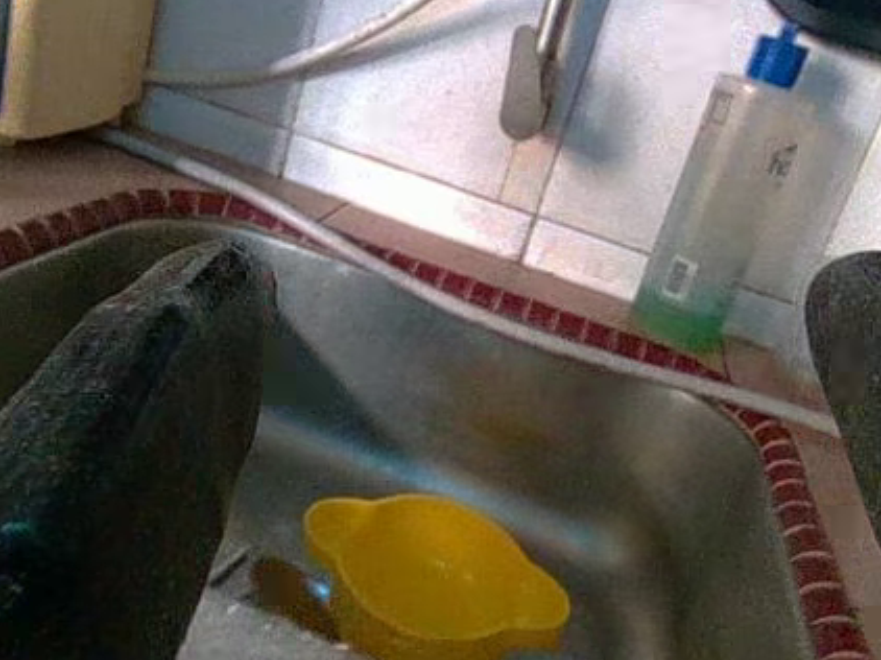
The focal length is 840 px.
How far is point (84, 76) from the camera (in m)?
0.522
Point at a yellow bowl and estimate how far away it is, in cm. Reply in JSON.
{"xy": [420, 583], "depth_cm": 44.3}
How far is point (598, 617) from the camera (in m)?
0.493
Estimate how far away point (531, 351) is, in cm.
52.5
